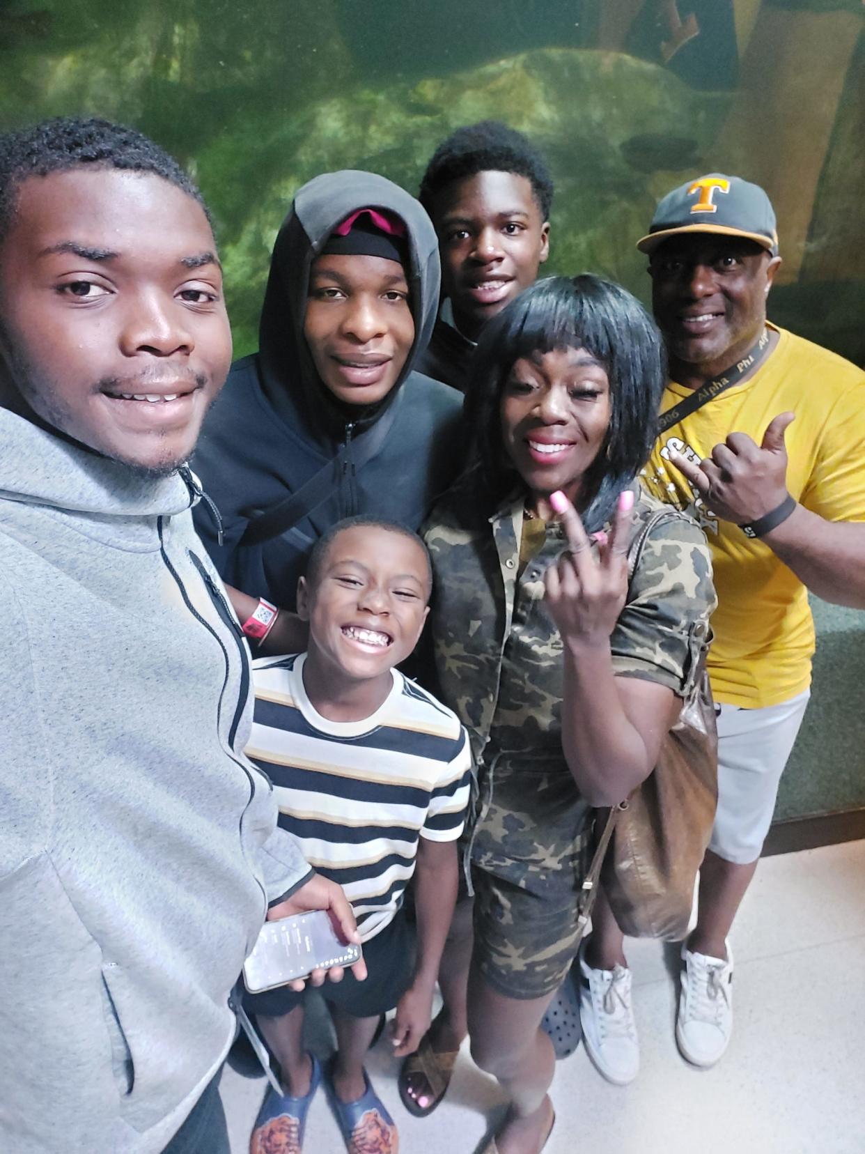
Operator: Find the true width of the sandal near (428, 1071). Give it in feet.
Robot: 0.3
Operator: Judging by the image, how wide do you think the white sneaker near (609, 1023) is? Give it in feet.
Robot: 0.3
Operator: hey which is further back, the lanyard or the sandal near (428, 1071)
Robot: sandal
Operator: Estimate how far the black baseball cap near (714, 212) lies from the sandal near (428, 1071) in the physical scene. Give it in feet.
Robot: 4.8
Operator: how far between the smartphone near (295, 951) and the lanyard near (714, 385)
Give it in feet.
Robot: 3.2
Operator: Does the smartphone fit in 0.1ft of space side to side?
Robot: Nope
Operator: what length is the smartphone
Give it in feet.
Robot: 0.5
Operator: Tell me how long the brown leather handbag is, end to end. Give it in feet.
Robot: 1.9
